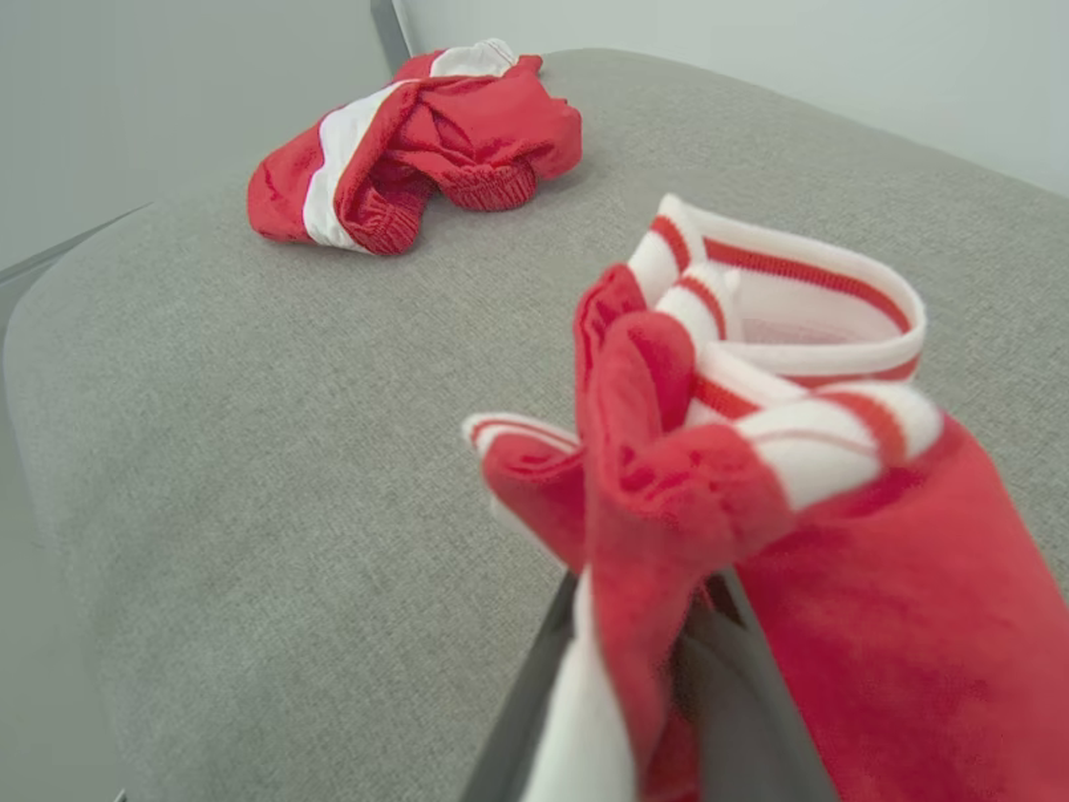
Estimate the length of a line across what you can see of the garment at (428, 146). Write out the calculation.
Real size ≈ 16.6 cm
Edge pixels: (250, 220), (548, 97)
Size in the image = √((548 − 250)² + (220 − 97)²) = 322 px
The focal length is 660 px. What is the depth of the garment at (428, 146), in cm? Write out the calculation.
Distance from the camera = focal length × real size / size in the image = 660 × 16.6 / 322 = 34.0 cm
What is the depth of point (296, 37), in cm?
99.7
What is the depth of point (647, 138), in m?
0.38
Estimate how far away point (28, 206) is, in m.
0.86
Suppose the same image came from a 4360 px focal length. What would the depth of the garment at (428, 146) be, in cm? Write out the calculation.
Distance from the camera = focal length × real size / size in the image = 4360 × 16.6 / 322 = 224.8 cm
